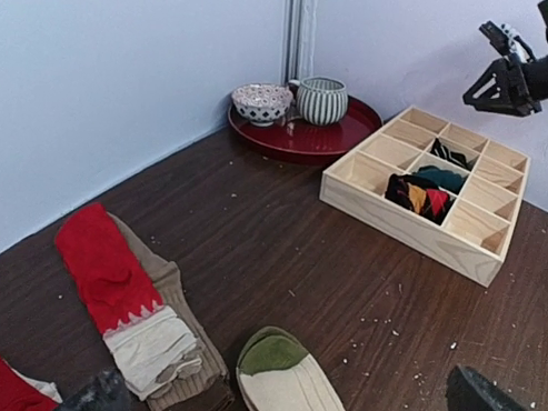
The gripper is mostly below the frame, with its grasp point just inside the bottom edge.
**Question:** Give the depth of the beige banded sock at column 165, row 273 relative to the camera. No need to be exact. Tell me briefly.
**Answer:** Close to 391 mm.

**Question:** What side-to-side motion aligns the claw with the beige banded sock at column 165, row 273? No need to be exact. Answer in a sentence.
**Answer:** That's 136 mm left.

